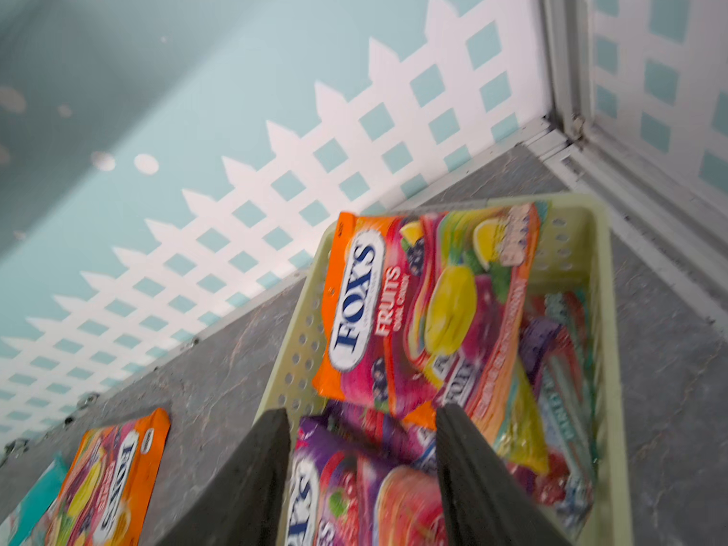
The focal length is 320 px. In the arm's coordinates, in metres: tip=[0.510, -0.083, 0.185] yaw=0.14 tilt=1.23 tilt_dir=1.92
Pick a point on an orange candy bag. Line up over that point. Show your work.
Orange candy bag: at (421, 314)
Going straight down, the gripper lands at: (498, 495)
Gap right in the picture ≈ -0.008 m
Gap up in the picture ≈ 0.083 m
Picture right, in the arm's axes = (cos(yaw), sin(yaw)) = (cos(0.14), sin(0.14)) = (0.990, 0.140)
Picture up, in the arm's axes = (-sin(yaw), cos(yaw)) = (-0.140, 0.990)
Move = gap right * picture right + gap up * picture up = -0.008 * (0.990, 0.140) + 0.083 * (-0.140, 0.990) = (-0.020, 0.081) m
Target = tip + move = (0.510, -0.083) + (-0.020, 0.081) = (0.490, -0.002) m
Distance to move = sqrt((-0.020)^2 + 0.081^2) = 0.083 m
Lined up before the move (within 0.02 m)? 0.083 >= 0.02, so no
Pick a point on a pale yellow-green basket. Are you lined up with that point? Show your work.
Pale yellow-green basket: at (301, 329)
Going straight down, the gripper lands at: (498, 495)
Gap right in the picture ≈ -0.116 m
Gap up in the picture ≈ 0.104 m
Picture right, in the arm's axes = (cos(yaw), sin(yaw)) = (cos(0.14), sin(0.14)) = (0.990, 0.140)
Picture up, in the arm's axes = (-sin(yaw), cos(yaw)) = (-0.140, 0.990)
Move = gap right * picture right + gap up * picture up = -0.116 * (0.990, 0.140) + 0.104 * (-0.140, 0.990) = (-0.129, 0.087) m
Target = tip + move = (0.510, -0.083) + (-0.129, 0.087) = (0.381, 0.004) m
Distance to move = sqrt((-0.129)^2 + 0.087^2) = 0.156 m
Lined up (within 0.02 m)? 0.156 >= 0.02, so no
